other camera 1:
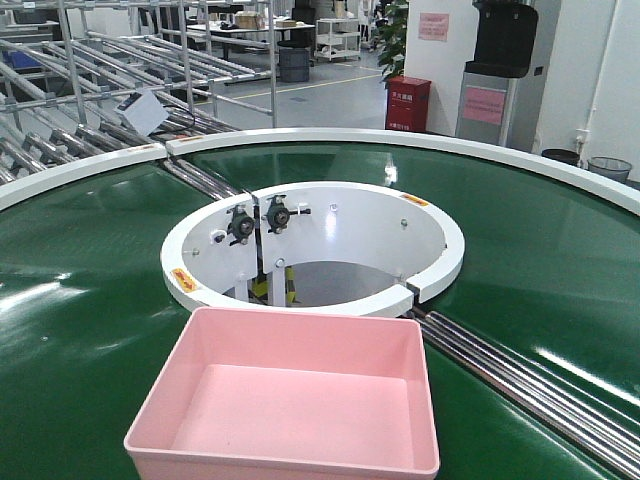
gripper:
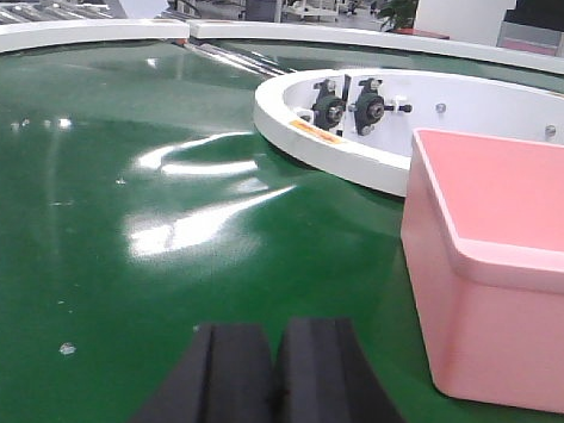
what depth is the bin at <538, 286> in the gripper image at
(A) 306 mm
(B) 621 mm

A

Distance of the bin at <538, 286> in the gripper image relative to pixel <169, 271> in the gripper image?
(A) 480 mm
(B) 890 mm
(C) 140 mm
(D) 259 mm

D

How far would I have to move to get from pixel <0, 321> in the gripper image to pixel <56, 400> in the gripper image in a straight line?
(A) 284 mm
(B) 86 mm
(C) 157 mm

B

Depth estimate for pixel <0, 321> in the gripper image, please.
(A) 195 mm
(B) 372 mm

B

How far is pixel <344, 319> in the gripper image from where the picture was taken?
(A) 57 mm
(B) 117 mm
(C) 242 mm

B

